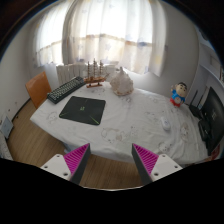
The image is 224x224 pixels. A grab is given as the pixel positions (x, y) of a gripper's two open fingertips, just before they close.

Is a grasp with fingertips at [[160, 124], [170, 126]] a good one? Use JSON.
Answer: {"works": true}

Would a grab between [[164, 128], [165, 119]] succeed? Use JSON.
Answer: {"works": false, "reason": "too_narrow"}

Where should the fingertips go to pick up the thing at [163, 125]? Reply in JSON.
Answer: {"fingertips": [[160, 126], [170, 129]]}

